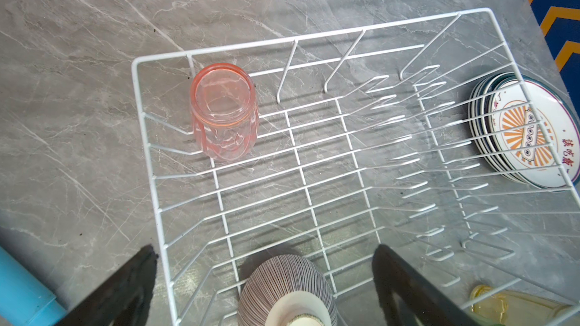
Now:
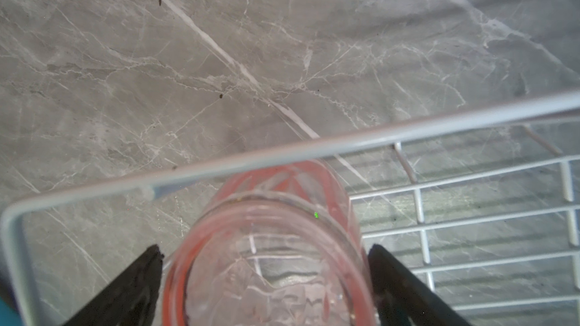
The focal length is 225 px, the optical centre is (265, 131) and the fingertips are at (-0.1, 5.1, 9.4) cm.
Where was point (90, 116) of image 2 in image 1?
[98, 87]
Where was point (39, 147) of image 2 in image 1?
[49, 107]
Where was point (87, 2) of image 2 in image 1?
[106, 25]
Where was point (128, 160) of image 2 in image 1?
[123, 114]
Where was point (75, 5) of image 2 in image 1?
[97, 26]
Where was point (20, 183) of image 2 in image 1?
[24, 133]
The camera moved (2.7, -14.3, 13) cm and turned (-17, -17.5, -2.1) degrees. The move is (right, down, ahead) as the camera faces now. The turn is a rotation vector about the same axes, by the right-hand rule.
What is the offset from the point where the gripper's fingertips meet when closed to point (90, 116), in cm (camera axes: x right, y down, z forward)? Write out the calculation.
In image 1: (98, 87)
Lens distortion: small
Corrected for the turn = (98, 87) rotated by (17, 17.5, 2.1) degrees = (179, 20)
Shift in y = 20 − 116 = -96 px
Pixels from centre = 20 − 131 = -111 px
Depth = (focal length × move down − pixels from centre × move ahead) ÷ shift = (225 × (-14.3) − (-111) × 13) ÷ (-96) = (-3217.5 − (-1443)) ÷ (-96) = -1774.5 ÷ (-96) = 18.5 cm
Right of the camera = (x − centre x) × depth ÷ focal length = (90 − 265) × 18.5 ÷ 225 = -14.4 cm
Down from the camera = (y − centre y) × depth ÷ focal length = (116 − 131) × 18.5 ÷ 225 = -1.2 cm
Offset = (right, down, depth) − fingertips = (-14.4, -1.2, 18.5) − (-0.1, 5.1, 9.4) = (-14.3, -6.3, 9.1) cm
Would closing now pinch that exact spot? no
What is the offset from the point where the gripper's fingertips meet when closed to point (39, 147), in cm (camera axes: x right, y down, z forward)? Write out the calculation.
In image 1: (49, 107)
Lens distortion: small
Corrected for the turn = (49, 107) rotated by (17, 17.5, 2.1) degrees = (146, 41)
Shift in x = 146 − 39 = 107 px
Pixels from centre = 146 − 265 = -119 px
Depth = (focal length × move right − pixels from centre × move ahead) ÷ shift = (225 × 2.7 − (-119) × 13) ÷ 107 = (607.5 − (-1547)) ÷ 107 = 2154.5 ÷ 107 = 20.1 cm
Right of the camera = (x − centre x) × depth ÷ focal length = (39 − 265) × 20.1 ÷ 225 = -20.2 cm
Down from the camera = (y − centre y) × depth ÷ focal length = (147 − 131) × 20.1 ÷ 225 = 1.4 cm
Offset = (right, down, depth) − fingertips = (-20.2, 1.4, 20.1) − (-0.1, 5.1, 9.4) = (-20.1, -3.7, 10.7) cm
Would closing now pinch that exact spot? no
